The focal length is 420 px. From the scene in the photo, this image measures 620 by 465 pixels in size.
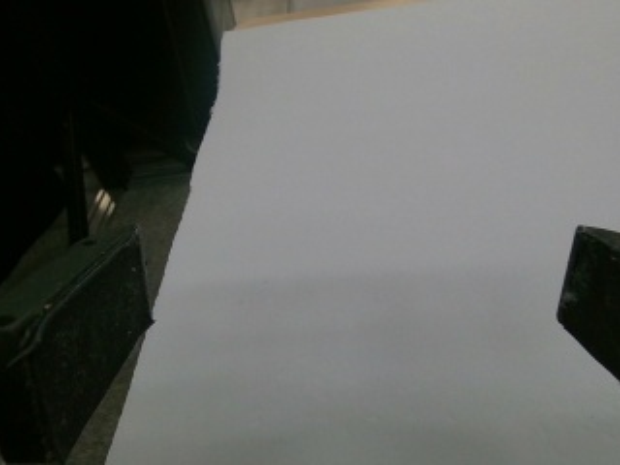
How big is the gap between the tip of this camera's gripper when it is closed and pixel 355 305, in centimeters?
5.7

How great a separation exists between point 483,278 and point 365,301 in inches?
1.87

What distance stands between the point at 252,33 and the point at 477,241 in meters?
0.319

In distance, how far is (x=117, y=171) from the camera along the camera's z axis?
66.51 inches

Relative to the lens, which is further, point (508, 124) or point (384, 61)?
point (384, 61)

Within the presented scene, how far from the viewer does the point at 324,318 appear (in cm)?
16.3

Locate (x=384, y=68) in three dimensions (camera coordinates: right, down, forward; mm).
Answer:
(55, -120, 307)

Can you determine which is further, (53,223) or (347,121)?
(53,223)

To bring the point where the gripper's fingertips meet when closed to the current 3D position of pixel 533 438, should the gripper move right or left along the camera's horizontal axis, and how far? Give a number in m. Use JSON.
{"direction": "right", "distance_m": 0.057}

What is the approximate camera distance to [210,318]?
0.171m

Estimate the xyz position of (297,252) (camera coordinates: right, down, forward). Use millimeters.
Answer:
(-6, 9, 190)

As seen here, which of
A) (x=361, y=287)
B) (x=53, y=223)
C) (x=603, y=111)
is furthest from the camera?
(x=53, y=223)

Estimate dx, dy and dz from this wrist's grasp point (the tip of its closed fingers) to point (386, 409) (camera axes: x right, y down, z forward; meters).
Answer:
(0.015, 0.050, 0.022)

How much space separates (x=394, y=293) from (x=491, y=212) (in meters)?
0.064

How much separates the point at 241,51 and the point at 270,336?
0.967ft

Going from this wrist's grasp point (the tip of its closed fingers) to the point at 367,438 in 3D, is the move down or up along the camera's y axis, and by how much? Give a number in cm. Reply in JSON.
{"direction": "down", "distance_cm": 5.7}

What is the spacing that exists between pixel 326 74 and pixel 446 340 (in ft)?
0.755

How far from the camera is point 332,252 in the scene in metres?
0.187

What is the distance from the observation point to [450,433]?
0.419ft

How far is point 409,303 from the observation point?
0.534 ft

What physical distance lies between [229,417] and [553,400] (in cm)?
10.4

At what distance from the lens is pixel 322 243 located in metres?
0.192

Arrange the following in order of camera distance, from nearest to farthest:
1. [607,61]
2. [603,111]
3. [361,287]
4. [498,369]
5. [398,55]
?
[498,369], [361,287], [603,111], [607,61], [398,55]

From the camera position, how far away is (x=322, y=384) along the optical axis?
0.474 ft

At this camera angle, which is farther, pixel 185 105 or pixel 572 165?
pixel 185 105

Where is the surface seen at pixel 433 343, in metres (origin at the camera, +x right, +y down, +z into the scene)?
(0.044, 0.040, 0.149)

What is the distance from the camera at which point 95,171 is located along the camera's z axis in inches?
63.86
